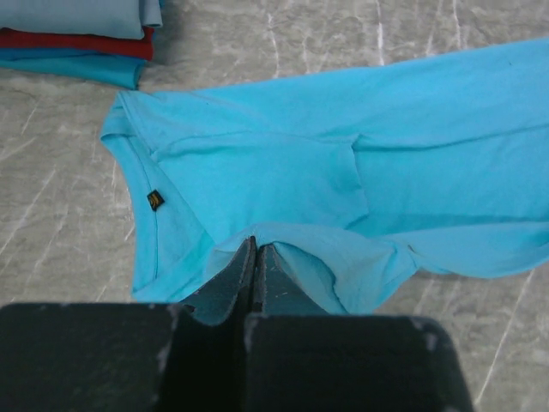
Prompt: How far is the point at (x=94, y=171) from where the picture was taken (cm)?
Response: approximately 35 centimeters

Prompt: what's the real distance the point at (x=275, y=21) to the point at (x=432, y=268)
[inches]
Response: approximately 13 inches

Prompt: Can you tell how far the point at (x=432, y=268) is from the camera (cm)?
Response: approximately 34 centimeters

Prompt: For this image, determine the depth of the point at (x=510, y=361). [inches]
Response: approximately 15 inches

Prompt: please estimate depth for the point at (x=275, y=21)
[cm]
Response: approximately 38 centimeters

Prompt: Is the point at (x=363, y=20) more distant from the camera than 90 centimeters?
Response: no

